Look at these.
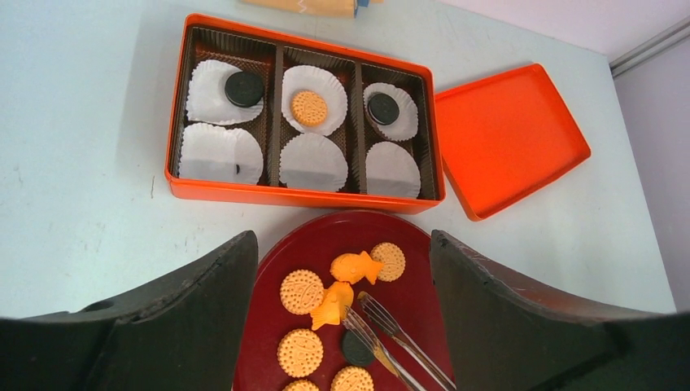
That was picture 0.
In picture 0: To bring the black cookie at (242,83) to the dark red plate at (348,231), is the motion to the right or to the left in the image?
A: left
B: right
B
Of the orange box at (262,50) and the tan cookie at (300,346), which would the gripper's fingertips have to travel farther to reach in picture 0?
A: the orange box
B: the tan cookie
A
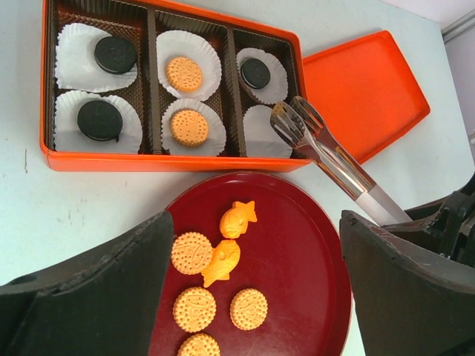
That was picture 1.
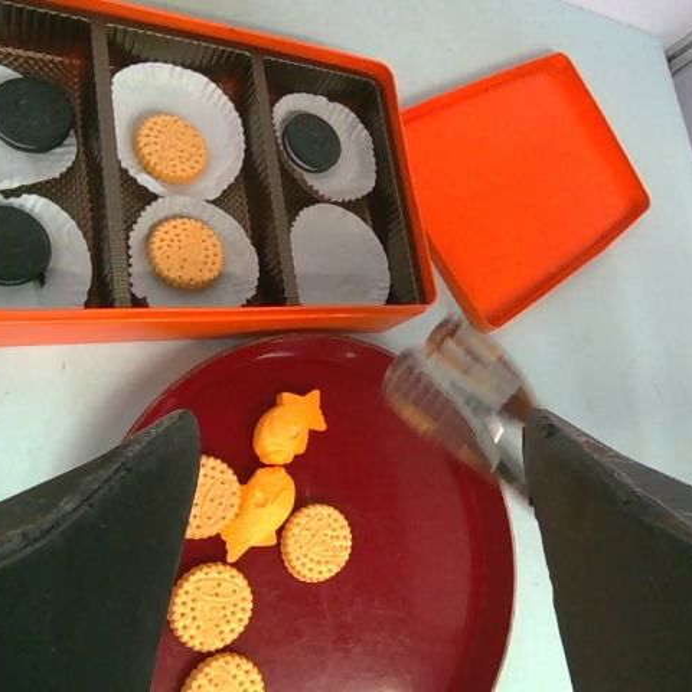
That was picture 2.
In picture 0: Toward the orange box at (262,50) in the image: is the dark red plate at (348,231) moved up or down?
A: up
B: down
A
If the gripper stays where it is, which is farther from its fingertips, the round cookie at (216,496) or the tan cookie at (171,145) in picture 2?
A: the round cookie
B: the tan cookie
B
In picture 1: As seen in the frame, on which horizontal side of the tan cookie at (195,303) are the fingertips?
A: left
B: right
B
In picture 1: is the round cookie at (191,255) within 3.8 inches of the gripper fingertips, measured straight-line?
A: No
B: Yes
A
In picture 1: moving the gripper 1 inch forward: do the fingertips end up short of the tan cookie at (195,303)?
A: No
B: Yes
B
